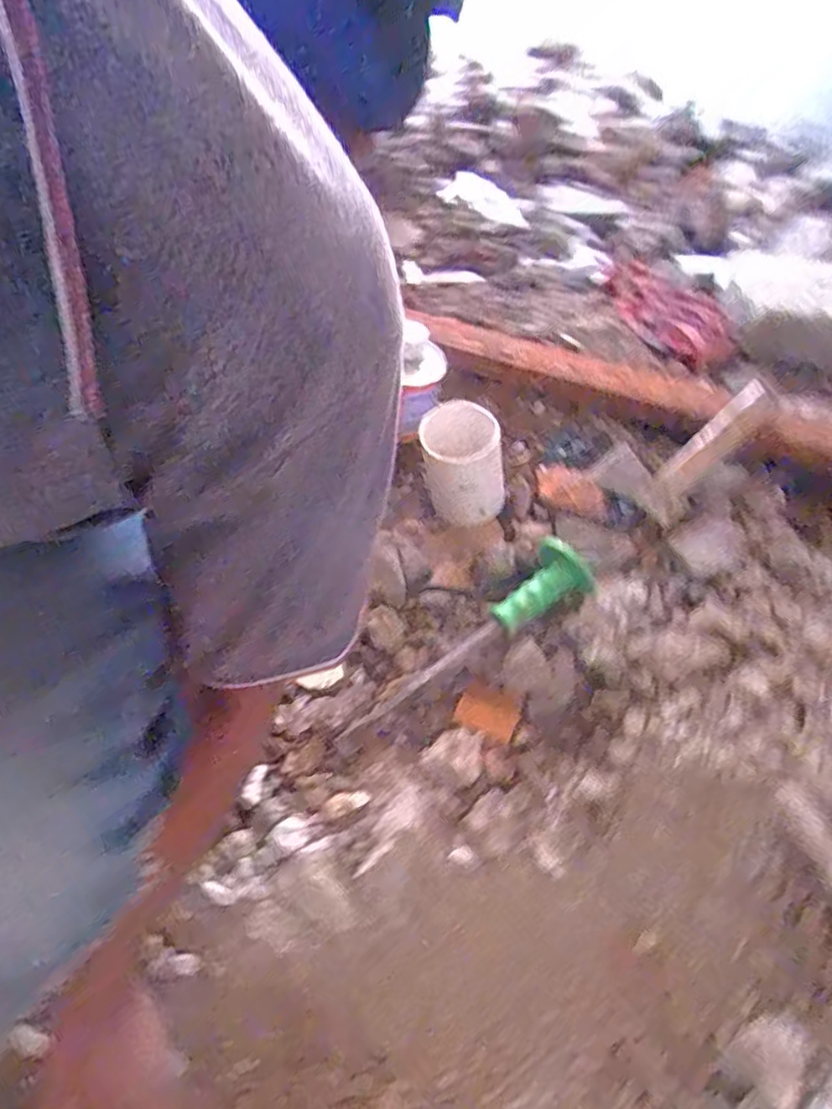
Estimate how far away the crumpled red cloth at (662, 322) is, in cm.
97.6
